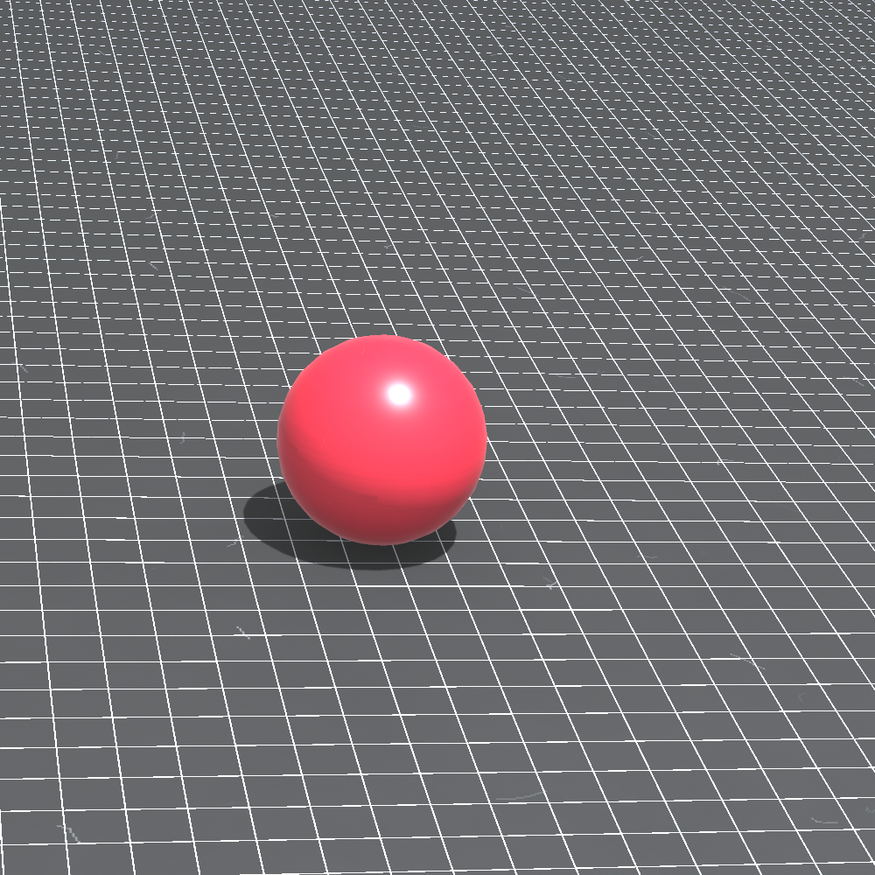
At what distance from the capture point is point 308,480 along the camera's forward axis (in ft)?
2.320

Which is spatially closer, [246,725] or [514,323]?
[246,725]

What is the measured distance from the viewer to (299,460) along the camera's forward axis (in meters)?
0.708

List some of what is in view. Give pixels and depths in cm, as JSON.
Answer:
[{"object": "ball", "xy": [381, 440], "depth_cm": 69.7}]

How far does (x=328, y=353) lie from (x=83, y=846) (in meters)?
0.183

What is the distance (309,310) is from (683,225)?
18.3cm

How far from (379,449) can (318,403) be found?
21 millimetres

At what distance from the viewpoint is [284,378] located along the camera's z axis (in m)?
0.835

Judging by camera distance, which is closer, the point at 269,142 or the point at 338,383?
the point at 338,383

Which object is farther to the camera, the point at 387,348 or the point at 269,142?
the point at 269,142

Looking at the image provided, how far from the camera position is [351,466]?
699 millimetres

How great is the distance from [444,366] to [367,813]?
0.152 metres

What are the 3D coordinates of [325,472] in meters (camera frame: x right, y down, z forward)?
(-0.029, 0.009, 0.703)

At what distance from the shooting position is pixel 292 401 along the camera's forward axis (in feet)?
2.340

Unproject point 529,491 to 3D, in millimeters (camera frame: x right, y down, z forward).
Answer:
(26, 15, 773)

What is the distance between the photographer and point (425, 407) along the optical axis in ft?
2.300

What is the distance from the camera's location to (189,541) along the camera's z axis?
722 millimetres

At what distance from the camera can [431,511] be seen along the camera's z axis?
2.326ft
